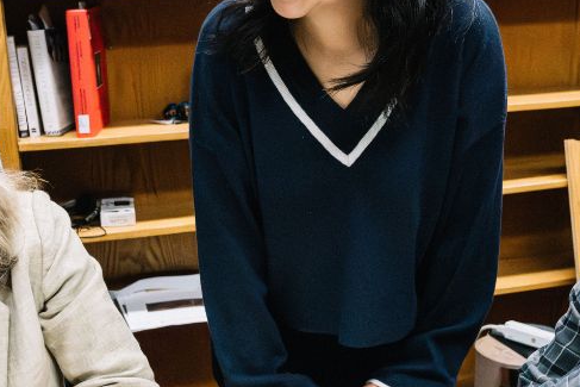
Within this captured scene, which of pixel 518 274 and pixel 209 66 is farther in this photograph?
pixel 518 274

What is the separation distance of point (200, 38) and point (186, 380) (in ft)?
6.20

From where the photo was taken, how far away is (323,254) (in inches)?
52.9

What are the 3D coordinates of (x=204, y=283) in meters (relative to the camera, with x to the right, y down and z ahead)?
(-0.13, 0.14, 1.38)

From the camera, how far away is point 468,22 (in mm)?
1307

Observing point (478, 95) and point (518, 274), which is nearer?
point (478, 95)

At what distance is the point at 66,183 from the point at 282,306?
157 centimetres

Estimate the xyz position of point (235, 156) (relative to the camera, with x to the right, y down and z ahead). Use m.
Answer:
(-0.08, -0.05, 1.33)

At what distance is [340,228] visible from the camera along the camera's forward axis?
1.33 metres

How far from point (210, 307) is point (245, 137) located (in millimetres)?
270

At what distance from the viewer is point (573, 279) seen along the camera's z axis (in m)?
3.06

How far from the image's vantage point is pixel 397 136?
4.24 feet

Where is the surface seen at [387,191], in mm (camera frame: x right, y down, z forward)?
(143, -3, 1300)

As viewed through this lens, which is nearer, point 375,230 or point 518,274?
point 375,230

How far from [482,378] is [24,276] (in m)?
1.18

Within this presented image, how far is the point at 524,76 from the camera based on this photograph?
3.12 meters

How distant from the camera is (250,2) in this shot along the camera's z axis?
135cm

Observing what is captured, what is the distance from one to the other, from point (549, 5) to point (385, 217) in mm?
2031

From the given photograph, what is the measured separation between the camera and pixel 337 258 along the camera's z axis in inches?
52.9

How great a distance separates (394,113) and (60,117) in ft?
4.82

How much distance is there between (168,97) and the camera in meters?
2.82
